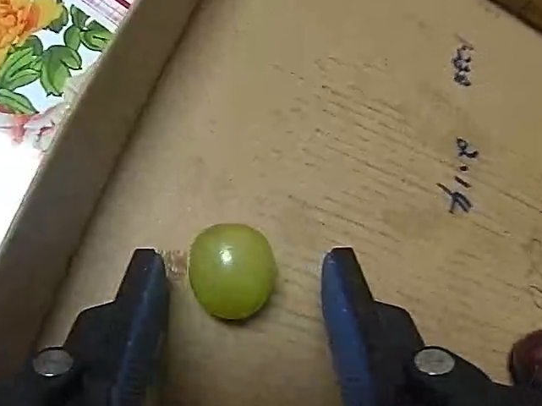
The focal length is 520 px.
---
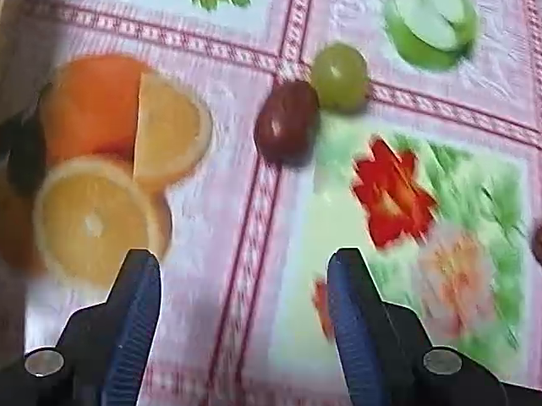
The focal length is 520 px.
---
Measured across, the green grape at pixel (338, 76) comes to 23 mm.
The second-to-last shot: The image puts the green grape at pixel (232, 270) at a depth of 121 mm.
